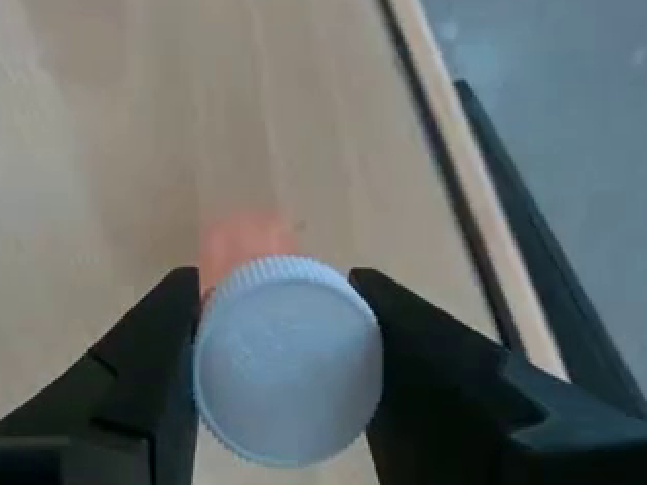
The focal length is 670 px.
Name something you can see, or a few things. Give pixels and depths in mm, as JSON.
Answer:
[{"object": "small vial", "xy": [282, 354], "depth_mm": 86}]

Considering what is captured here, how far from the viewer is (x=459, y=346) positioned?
0.082 metres

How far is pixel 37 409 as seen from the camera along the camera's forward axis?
62 millimetres

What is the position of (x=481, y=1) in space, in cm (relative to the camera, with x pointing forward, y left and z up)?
(119.2, -27.2, 42.1)

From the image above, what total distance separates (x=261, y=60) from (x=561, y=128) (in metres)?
1.176

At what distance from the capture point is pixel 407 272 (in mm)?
170

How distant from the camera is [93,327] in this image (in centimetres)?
15.1

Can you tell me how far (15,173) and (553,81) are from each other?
121.5 centimetres

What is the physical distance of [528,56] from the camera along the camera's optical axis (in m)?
1.218

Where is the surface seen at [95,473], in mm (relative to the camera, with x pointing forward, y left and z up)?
(40, 14, -14)

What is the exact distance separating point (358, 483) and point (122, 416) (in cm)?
12.1

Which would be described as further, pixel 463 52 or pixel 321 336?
pixel 463 52

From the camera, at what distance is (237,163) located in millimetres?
158

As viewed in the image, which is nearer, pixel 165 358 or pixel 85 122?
pixel 165 358

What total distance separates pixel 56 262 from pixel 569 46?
1245 mm

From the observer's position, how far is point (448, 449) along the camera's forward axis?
7.6cm

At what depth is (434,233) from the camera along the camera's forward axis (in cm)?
17.2

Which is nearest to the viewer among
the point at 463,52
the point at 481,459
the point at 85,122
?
the point at 481,459
